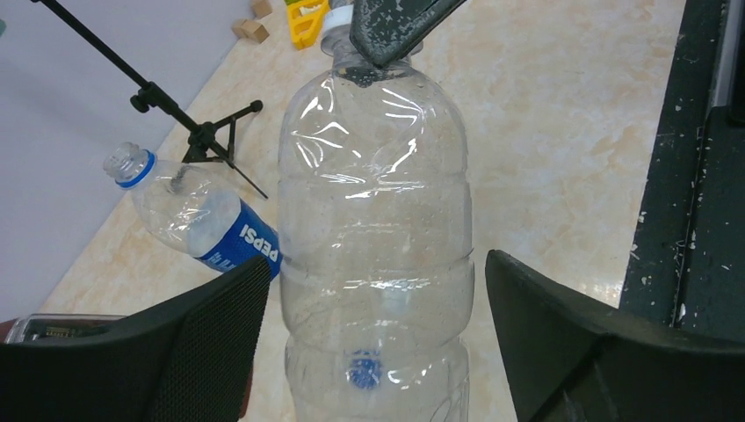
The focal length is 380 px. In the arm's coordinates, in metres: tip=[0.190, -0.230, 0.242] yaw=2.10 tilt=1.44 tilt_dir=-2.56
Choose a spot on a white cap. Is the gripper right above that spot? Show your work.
White cap: pixel (337, 18)
Spot straight below the gripper: (378, 260)
Offset right in the image ≈ 0.016 m, ignoring height (the point only appears left of the landing spot because of the viewpoint)
Offset up in the image ≈ 0.041 m
Image right, in the arm's axes = (cos(yaw), sin(yaw)) = (cos(2.10), sin(2.10)) = (-0.505, 0.863)
Image up, in the arm's axes = (-sin(yaw), cos(yaw)) = (-0.863, -0.505)
Move = offset right × image right + offset up × image up = 0.016 × (-0.505, 0.863) + 0.041 × (-0.863, -0.505) = (-0.043, -0.007) m
Goal = tip + move = (0.190, -0.230) + (-0.043, -0.007) = (0.147, -0.237) m
Length of the move = √((-0.043)² + (-0.007)²) = 0.044 m
Lined up (within 0.02 m)? 0.044 ≥ 0.02, so no
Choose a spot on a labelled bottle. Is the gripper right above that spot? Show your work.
Labelled bottle: pixel (195, 214)
Spot straight below the gripper: (378, 260)
Offset right in the image ≈ -0.167 m
Offset up in the image ≈ 0.085 m
Image right, in the arm's axes = (cos(yaw), sin(yaw)) = (cos(2.10), sin(2.10)) = (-0.505, 0.863)
Image up, in the arm's axes = (-sin(yaw), cos(yaw)) = (-0.863, -0.505)
Move = offset right × image right + offset up × image up = -0.167 × (-0.505, 0.863) + 0.085 × (-0.863, -0.505) = (0.011, -0.187) m
Goal = tip + move = (0.190, -0.230) + (0.011, -0.187) = (0.201, -0.417) m
Length of the move = √(0.011² + (-0.187)²) = 0.187 m
Lined up (within 0.02 m)? 0.187 ≥ 0.02, so no
